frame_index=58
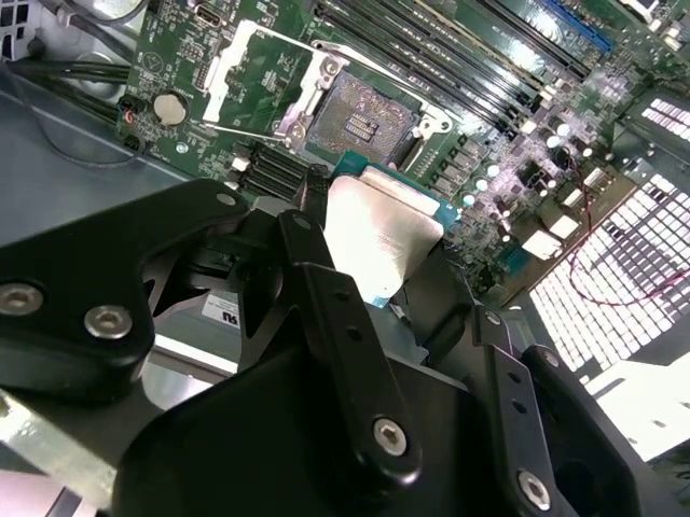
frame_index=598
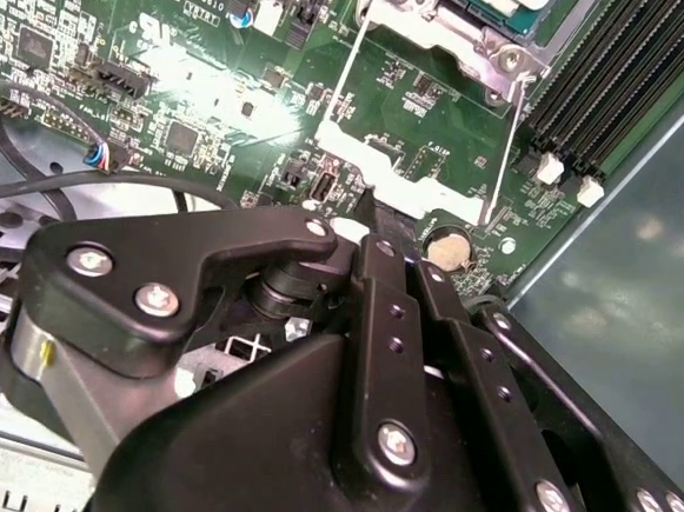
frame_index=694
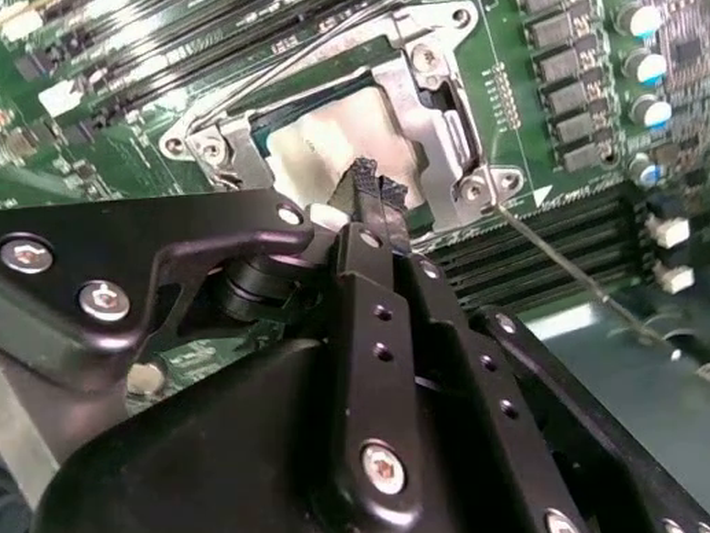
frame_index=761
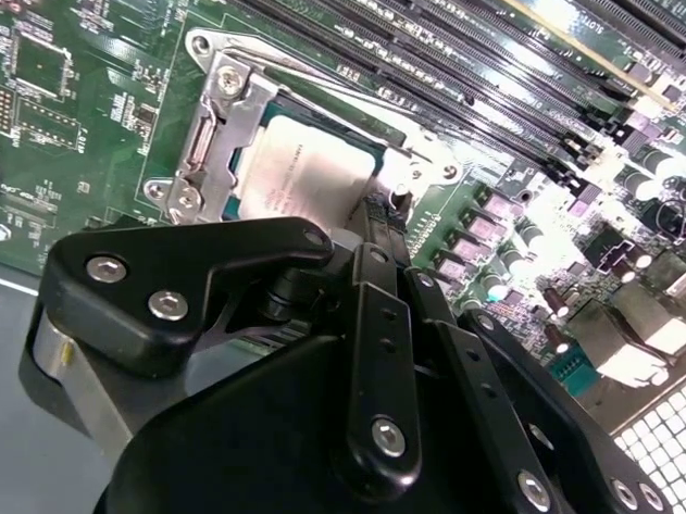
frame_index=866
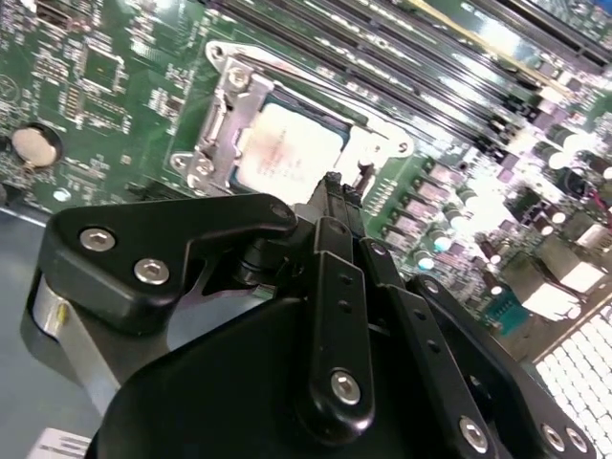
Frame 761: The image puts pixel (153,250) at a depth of 8 centimeters.
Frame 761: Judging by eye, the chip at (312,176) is 15 centimeters from the camera.
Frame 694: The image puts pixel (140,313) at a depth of 7 centimeters.
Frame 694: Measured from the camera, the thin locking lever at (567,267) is 20 centimeters away.
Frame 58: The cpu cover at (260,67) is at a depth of 26 centimeters.
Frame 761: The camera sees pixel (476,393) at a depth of 8 centimeters.
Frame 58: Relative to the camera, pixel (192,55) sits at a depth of 26 centimeters.
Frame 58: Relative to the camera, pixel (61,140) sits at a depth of 26 centimeters.
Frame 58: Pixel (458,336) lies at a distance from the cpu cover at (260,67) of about 22 centimeters.
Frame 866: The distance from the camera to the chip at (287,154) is 18 centimeters.
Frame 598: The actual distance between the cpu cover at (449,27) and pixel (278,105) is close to 7 centimeters.
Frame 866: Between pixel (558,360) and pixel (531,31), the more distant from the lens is pixel (558,360).
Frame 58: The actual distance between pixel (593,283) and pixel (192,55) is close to 28 centimeters.
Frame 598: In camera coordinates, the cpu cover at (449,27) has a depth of 16 centimeters.
